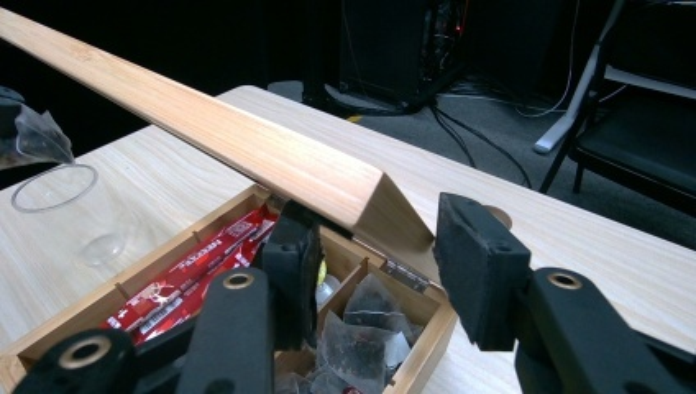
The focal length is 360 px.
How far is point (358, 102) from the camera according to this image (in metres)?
1.993

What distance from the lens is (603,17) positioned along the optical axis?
63.14 inches

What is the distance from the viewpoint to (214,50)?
1344 mm

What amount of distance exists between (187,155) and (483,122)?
1639 mm

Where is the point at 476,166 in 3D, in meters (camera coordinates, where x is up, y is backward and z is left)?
(0.131, -1.563, -0.568)

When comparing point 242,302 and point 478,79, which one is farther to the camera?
point 478,79

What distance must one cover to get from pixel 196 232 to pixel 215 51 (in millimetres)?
1245

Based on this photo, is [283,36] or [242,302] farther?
[283,36]

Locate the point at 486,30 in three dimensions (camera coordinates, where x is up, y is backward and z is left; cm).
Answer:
(83.7, -178.6, -70.2)

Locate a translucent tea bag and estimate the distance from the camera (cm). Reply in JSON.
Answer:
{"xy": [38, 137], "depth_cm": 23.1}

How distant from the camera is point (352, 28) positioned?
1.763 metres

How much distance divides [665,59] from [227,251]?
978 millimetres

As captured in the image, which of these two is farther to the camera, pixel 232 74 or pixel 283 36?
pixel 283 36

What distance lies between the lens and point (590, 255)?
0.387m

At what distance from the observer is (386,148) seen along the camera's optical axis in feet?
1.798

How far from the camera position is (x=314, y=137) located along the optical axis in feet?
1.889

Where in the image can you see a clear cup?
(63, 204)

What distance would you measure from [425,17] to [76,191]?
159.9cm

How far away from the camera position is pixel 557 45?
1777mm
